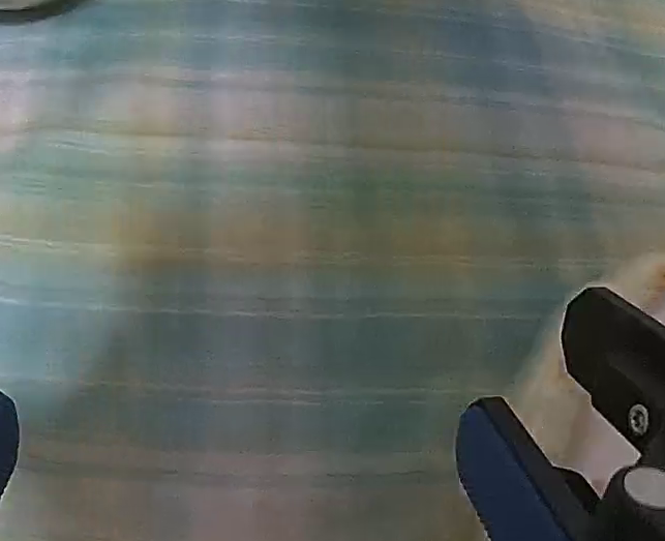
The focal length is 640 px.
| depth difference (the point at (532, 69) farther than the point at (590, 330)) | 20.0cm |
| distance from camera to the point at (38, 82) | 26.9cm |
| closer: the point at (78, 160) or the point at (653, 380) | the point at (653, 380) |
| the point at (61, 496) z distance from camera | 19.4cm |
| sensor-to-point at (628, 416) distance | 10.7cm |
| 3D distance between the point at (61, 496) and the point at (78, 160) | 14.0cm |
